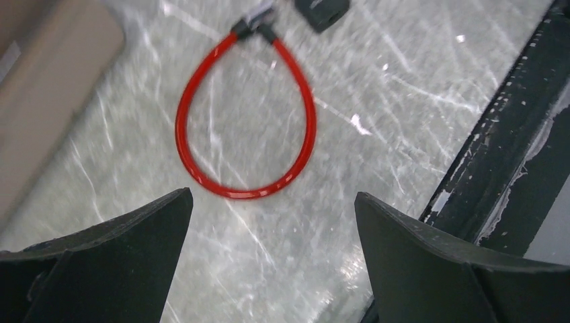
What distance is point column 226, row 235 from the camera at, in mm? 351 millimeters.
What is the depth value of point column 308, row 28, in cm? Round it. 38 centimeters.
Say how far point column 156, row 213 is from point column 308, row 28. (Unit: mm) 339 millimeters.
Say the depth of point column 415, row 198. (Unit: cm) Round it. 35 centimeters.
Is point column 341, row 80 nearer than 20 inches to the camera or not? Yes.
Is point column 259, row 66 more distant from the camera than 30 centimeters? Yes.
